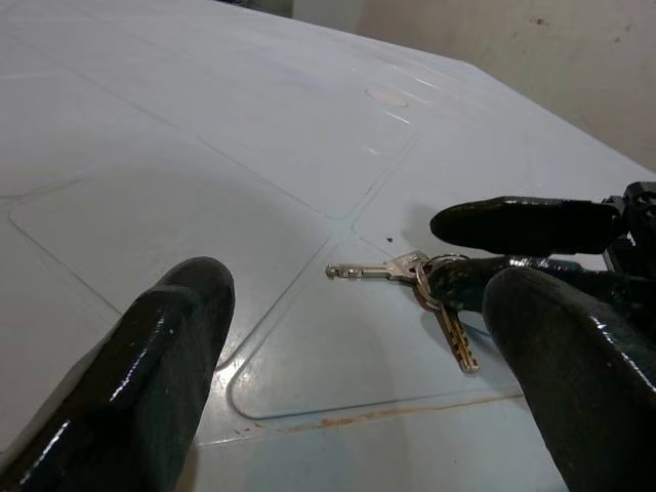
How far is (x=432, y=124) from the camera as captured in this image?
1.336 feet

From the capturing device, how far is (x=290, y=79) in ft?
1.33

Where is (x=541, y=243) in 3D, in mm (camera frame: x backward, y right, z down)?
(-193, 97, -1)

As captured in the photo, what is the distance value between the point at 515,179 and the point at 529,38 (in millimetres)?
887

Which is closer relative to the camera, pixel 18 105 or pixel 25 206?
pixel 25 206

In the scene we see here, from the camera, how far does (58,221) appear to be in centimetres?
15.4

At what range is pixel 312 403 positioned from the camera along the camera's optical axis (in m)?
0.12

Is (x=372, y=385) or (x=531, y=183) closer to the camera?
(x=372, y=385)

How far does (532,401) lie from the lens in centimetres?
8.4

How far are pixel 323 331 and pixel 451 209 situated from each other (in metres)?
0.10

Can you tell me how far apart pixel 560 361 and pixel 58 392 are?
82 mm

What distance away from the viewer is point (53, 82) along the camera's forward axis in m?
0.25

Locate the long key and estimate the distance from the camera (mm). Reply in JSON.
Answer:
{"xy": [360, 270], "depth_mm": 176}

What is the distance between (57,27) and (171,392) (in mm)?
404

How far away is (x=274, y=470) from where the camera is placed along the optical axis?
101 mm

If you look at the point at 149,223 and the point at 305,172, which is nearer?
the point at 149,223

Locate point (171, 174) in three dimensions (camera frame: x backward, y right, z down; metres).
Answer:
(-0.202, -0.079, -0.034)

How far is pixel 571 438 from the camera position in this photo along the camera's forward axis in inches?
2.84
